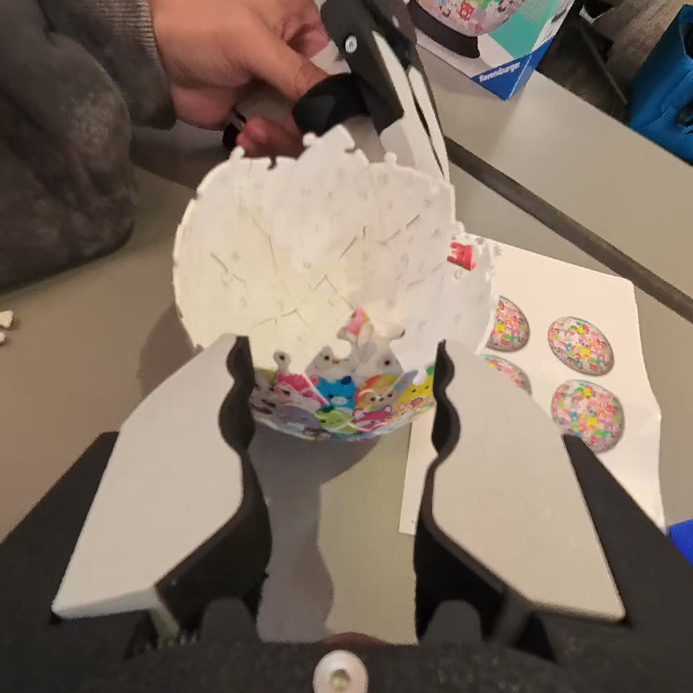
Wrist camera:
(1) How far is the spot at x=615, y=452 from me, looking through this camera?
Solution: The depth is 0.252 metres.
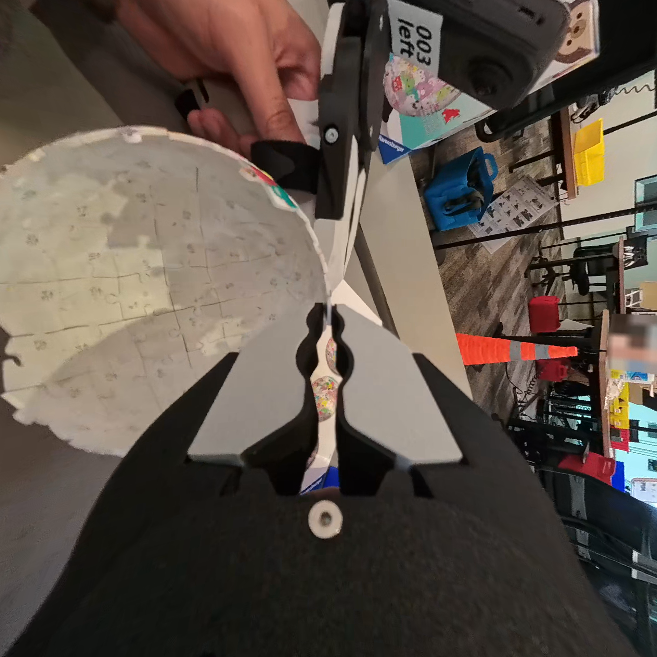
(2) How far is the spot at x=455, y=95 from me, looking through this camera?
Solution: The depth is 0.271 metres.
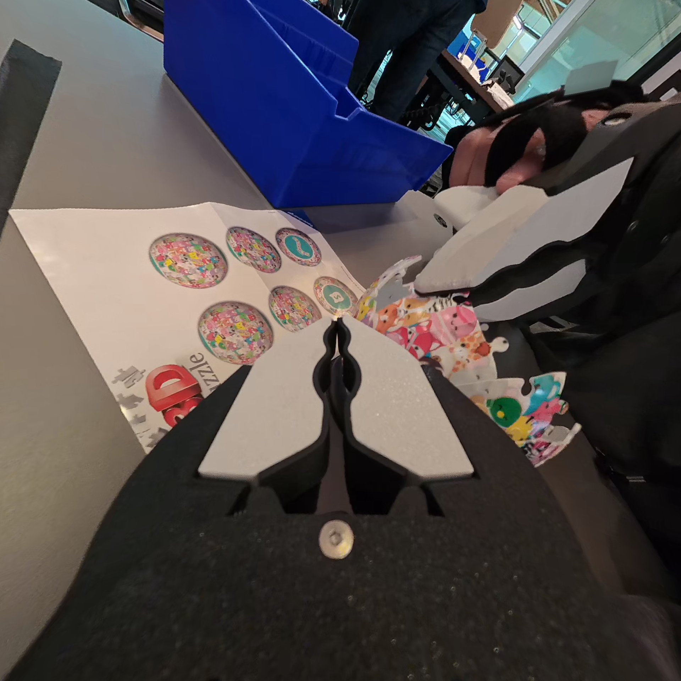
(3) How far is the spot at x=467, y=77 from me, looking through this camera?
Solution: The depth is 1.773 metres.
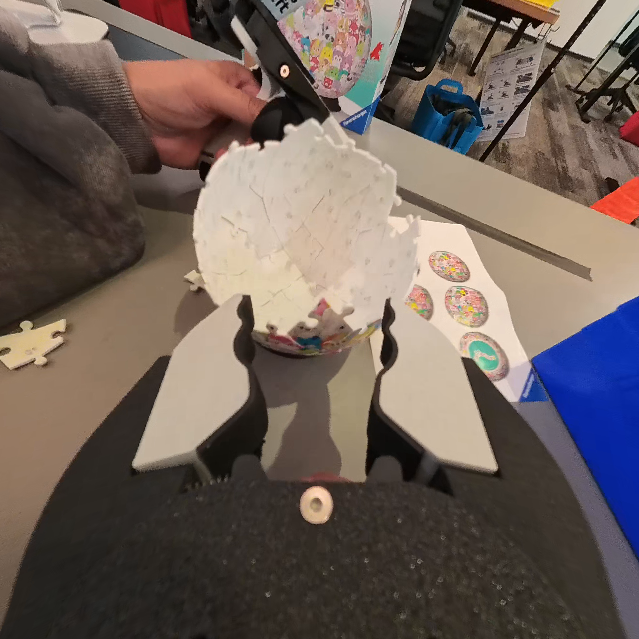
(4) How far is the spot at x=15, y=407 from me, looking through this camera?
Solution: The depth is 0.151 metres.
